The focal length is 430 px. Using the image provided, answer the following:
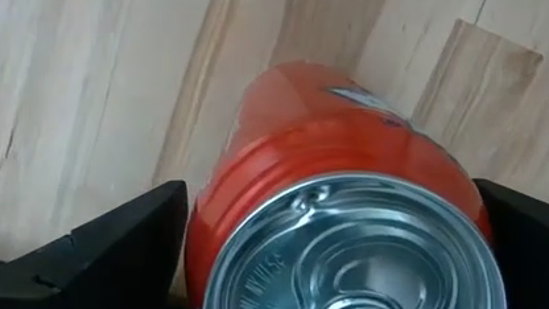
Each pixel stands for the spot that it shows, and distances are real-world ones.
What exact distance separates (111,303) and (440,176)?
0.208ft

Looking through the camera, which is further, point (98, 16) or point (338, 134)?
point (98, 16)

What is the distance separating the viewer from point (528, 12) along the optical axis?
177 millimetres

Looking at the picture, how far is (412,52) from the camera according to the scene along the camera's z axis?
18.2 cm

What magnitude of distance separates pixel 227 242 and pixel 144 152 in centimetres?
12.8

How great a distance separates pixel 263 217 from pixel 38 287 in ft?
0.12

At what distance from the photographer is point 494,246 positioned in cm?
8.9

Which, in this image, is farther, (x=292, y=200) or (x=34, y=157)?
(x=34, y=157)

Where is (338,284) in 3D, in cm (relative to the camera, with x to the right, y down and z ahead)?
(1.2, 2.4, 8.2)

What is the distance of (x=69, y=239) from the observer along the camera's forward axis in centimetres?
7.5

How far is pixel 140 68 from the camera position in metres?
0.18

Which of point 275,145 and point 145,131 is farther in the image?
point 145,131

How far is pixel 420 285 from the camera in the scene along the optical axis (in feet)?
0.27

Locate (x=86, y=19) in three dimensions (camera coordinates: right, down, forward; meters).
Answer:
(-0.078, -0.056, 0.176)

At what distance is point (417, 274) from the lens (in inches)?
3.25

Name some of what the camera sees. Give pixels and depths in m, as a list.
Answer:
- red can [345,231]: 0.079 m

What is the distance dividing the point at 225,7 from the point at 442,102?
10.5 centimetres

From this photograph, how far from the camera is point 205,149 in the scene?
0.20m
